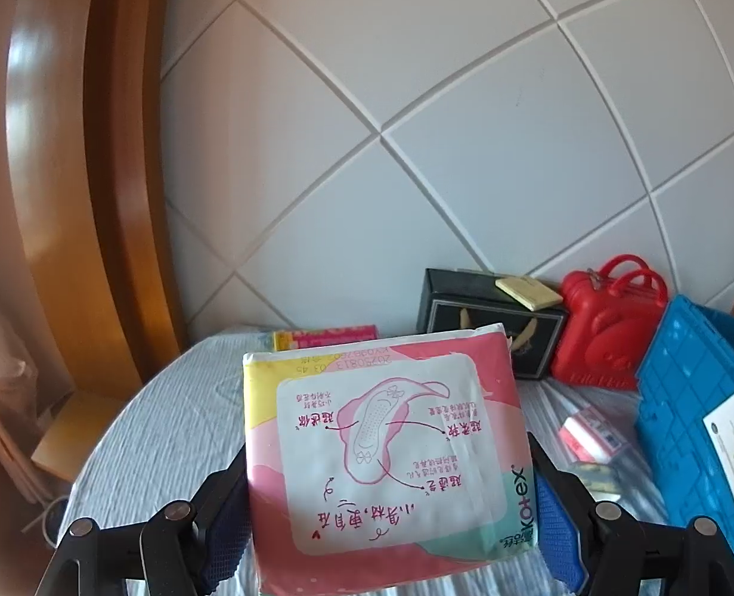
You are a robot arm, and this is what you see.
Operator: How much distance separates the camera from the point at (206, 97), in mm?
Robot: Around 610 millimeters.
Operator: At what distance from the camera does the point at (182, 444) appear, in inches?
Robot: Around 21.1 inches.
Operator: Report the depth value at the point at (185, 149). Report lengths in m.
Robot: Around 0.664 meters.
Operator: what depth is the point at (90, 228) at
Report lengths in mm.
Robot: Around 583 millimeters.
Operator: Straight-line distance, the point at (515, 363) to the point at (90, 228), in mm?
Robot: Around 925 millimeters.
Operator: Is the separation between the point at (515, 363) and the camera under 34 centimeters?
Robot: No.
